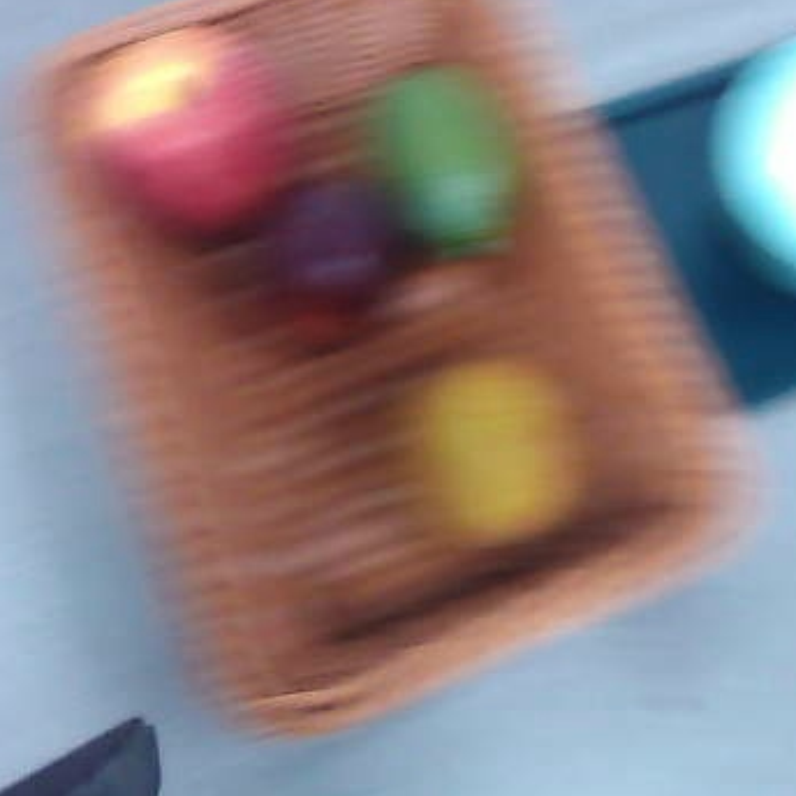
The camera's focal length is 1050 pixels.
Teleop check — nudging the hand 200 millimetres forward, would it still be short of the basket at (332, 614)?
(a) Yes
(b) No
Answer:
a
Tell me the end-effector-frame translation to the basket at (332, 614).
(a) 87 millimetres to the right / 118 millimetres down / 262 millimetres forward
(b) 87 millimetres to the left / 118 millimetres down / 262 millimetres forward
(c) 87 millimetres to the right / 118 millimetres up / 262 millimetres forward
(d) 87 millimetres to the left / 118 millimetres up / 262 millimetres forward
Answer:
b
